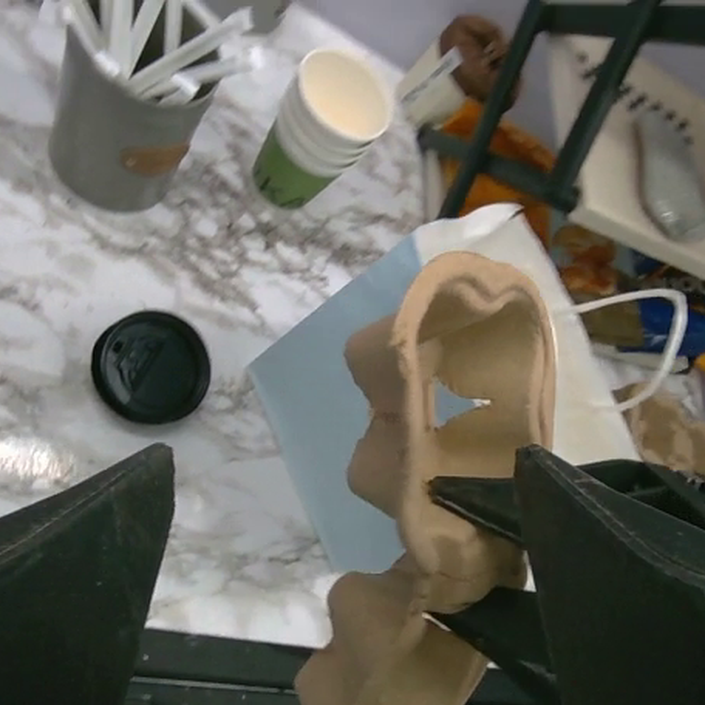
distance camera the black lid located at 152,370 49.5 cm.
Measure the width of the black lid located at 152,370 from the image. 9.3 cm.
